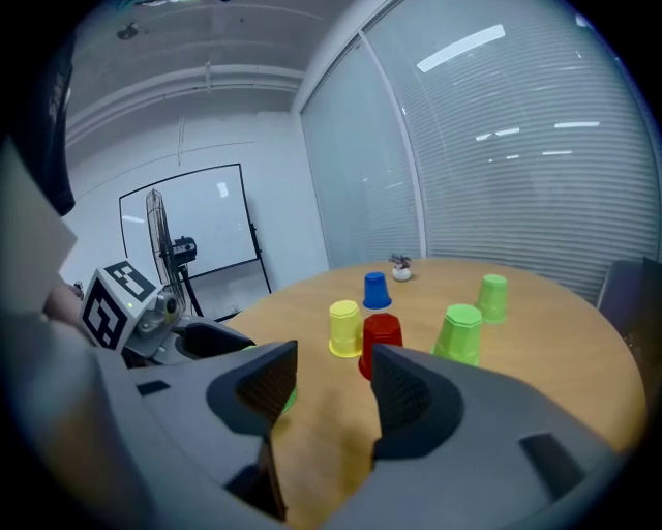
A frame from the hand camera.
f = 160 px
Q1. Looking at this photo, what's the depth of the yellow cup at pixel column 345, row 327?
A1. Approximately 23 cm

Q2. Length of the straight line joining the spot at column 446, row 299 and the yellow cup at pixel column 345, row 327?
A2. Approximately 28 cm

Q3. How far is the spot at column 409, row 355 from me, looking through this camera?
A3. Approximately 8 cm

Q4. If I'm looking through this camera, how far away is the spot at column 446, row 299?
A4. Approximately 33 cm

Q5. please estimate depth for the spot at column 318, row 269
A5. Approximately 185 cm

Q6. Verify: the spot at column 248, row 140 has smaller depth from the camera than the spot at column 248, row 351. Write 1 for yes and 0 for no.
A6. 0

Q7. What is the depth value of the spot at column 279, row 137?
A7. Approximately 151 cm

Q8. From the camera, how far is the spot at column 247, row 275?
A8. Approximately 149 cm

